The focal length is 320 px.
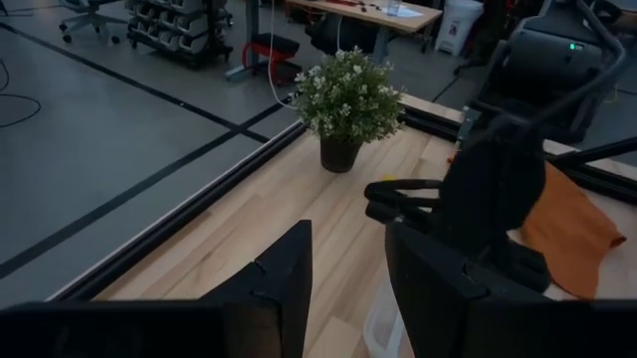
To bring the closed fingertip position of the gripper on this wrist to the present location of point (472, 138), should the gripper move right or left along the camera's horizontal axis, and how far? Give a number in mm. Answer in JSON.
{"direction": "right", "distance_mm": 99}

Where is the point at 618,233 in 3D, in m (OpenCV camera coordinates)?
(0.504, 0.087, 0.540)

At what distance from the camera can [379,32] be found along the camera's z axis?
244.8 centimetres

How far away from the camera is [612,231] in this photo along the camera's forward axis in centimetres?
54.0

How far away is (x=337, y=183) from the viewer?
605 mm

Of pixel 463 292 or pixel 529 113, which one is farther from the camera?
pixel 529 113

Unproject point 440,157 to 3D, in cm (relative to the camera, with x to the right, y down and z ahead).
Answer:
(26.5, -5.4, 71.5)

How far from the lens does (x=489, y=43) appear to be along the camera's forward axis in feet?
13.377

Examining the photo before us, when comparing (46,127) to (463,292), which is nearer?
(463,292)

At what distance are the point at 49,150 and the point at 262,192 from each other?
82.58 inches

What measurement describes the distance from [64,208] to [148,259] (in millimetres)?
1594

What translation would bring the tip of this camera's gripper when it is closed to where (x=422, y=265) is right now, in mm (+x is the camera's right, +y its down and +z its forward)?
(14, 1, -33)

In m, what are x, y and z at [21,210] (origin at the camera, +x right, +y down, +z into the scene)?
(-1.489, 0.141, 1.585)

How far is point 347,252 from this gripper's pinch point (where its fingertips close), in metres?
0.385

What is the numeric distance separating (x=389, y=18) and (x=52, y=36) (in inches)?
138.02

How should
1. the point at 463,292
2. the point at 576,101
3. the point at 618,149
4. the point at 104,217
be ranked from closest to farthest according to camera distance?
the point at 463,292
the point at 576,101
the point at 618,149
the point at 104,217

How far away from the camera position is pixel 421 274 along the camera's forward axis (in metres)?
0.077

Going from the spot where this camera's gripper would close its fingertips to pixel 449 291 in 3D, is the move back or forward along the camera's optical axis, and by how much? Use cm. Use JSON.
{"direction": "back", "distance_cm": 4.5}

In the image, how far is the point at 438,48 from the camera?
4.586 metres

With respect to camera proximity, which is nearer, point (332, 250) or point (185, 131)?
point (332, 250)

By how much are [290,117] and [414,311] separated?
100.30 inches

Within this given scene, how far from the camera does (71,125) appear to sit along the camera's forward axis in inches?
85.54

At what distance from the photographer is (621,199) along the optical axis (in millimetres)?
662

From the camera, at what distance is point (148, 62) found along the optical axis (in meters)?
3.096

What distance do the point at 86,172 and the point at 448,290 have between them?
7.373 ft

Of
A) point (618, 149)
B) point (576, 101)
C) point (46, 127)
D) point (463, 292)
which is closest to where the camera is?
point (463, 292)

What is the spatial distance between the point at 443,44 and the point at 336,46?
2.582 m
